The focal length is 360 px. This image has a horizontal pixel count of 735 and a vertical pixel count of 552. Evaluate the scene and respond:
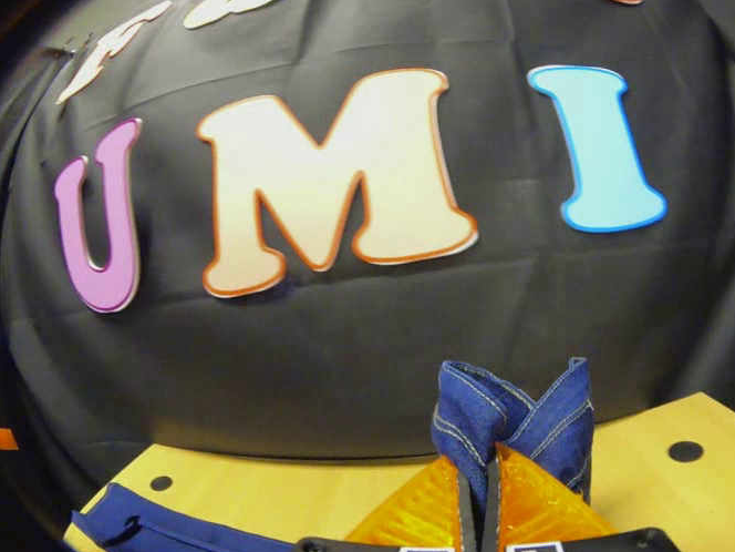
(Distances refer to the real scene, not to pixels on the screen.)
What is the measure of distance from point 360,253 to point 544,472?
1.417ft

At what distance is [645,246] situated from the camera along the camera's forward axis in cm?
40.9

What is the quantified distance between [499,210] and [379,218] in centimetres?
16.9

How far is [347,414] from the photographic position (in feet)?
1.826

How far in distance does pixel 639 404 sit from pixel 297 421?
0.647 meters

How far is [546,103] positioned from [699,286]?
1.471ft

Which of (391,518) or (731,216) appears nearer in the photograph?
(391,518)

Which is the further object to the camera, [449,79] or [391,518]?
[449,79]

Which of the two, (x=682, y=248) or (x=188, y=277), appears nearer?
(x=682, y=248)

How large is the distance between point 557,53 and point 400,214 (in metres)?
0.410

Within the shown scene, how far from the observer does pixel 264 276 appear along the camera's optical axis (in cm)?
53.7

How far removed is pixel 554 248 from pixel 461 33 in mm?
444

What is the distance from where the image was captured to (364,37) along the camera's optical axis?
48.1 cm

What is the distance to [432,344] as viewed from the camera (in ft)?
1.669

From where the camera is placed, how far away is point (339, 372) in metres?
0.550

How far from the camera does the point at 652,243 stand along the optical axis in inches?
15.97

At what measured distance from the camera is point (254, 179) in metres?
0.523

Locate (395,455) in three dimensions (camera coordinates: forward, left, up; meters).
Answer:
(0.554, -0.029, -0.354)

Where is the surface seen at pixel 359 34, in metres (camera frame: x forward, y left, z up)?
(0.482, 0.058, 0.464)

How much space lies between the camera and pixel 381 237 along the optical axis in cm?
49.6

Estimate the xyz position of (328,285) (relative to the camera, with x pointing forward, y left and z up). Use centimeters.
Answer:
(53.0, 6.0, -1.5)
